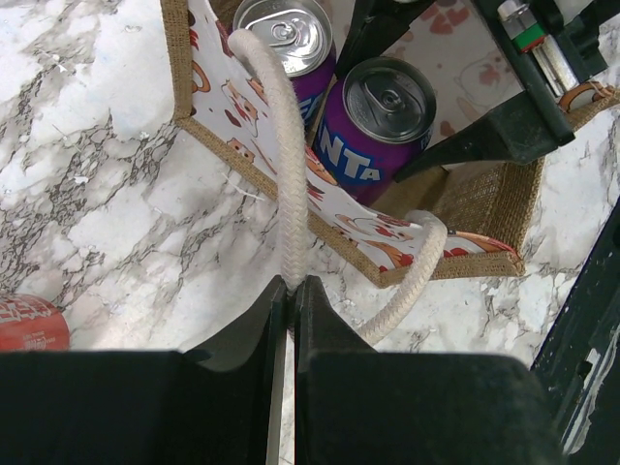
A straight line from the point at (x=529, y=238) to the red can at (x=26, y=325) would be 40.7 cm long.
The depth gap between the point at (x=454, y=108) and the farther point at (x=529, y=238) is 8.3 cm.
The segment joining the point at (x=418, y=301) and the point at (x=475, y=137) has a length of 20.1 cm.
